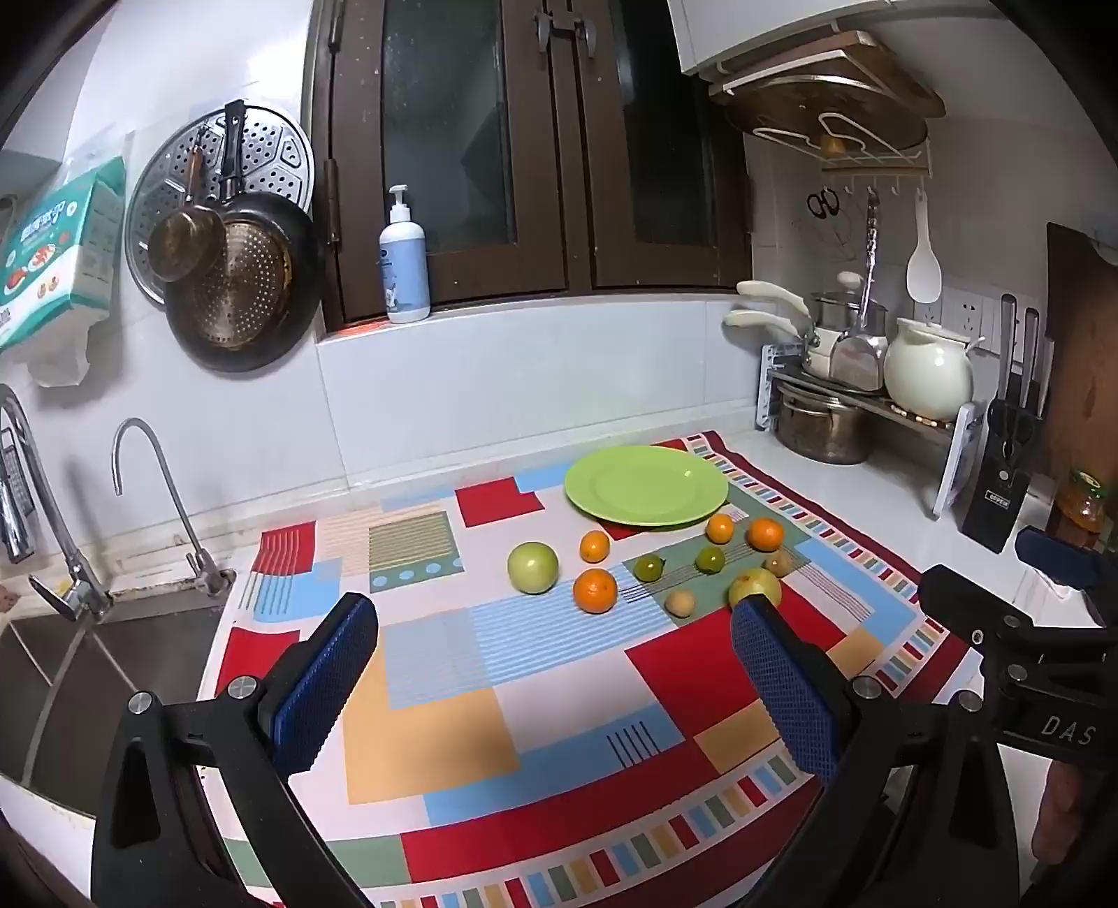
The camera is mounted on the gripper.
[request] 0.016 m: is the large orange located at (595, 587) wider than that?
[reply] yes
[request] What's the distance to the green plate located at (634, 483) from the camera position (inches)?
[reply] It's 23.3 in away.
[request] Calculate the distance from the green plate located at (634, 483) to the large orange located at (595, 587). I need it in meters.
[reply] Approximately 0.250 m.
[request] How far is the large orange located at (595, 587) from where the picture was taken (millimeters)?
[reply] The large orange located at (595, 587) sits about 369 mm away.
